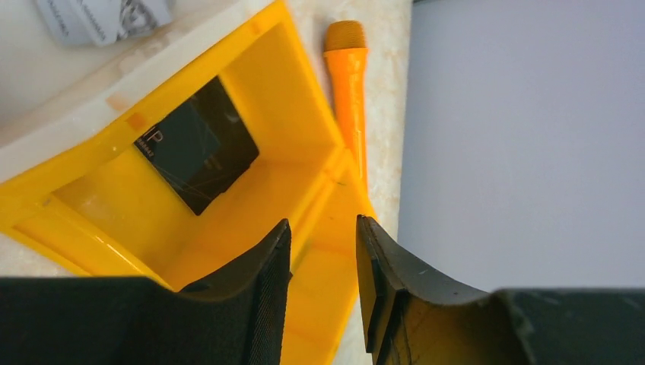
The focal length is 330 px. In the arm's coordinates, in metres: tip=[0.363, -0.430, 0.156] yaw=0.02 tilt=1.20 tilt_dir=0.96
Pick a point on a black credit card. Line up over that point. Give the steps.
Black credit card: pixel (197, 144)
Where the gripper would land: (162, 208)
Gap right in the picture: about 0.025 m
Gap up in the picture: about 0.046 m
Picture right, in the arm's axes = (cos(yaw), sin(yaw)) = (cos(0.02), sin(0.02)) = (1.000, 0.020)
Picture up, in the arm's axes = (-sin(yaw), cos(yaw)) = (-0.020, 1.000)
Move = gap right * picture right + gap up * picture up = 0.025 * (1.000, 0.020) + 0.046 * (-0.020, 1.000) = (0.024, 0.046) m
New position = tip + move = (0.363, -0.430) + (0.024, 0.046) = (0.387, -0.384) m
Distance to move = sqrt(0.024^2 + 0.046^2) = 0.052 m
Lined up before moving (within 0.02 m)? 0.052 >= 0.02, so no
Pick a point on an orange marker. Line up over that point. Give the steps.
Orange marker: pixel (348, 99)
Where the gripper would land: (162, 208)
Gap right in the picture: about 0.197 m
Gap up in the picture: about 0.109 m
Picture right, in the arm's axes = (cos(yaw), sin(yaw)) = (cos(0.02), sin(0.02)) = (1.000, 0.020)
Picture up, in the arm's axes = (-sin(yaw), cos(yaw)) = (-0.020, 1.000)
Move = gap right * picture right + gap up * picture up = 0.197 * (1.000, 0.020) + 0.109 * (-0.020, 1.000) = (0.195, 0.113) m
New position = tip + move = (0.363, -0.430) + (0.195, 0.113) = (0.558, -0.317) m
Distance to move = sqrt(0.195^2 + 0.113^2) = 0.225 m
Lined up before moving (within 0.02 m)? 0.225 >= 0.02, so no
